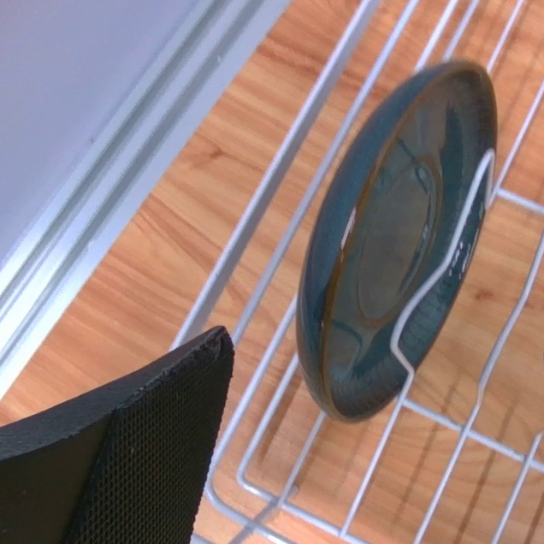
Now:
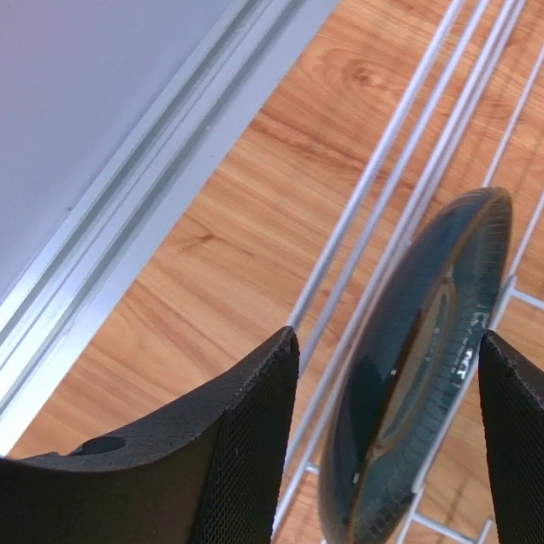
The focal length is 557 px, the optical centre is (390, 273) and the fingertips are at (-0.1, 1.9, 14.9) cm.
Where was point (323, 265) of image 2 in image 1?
[321, 175]
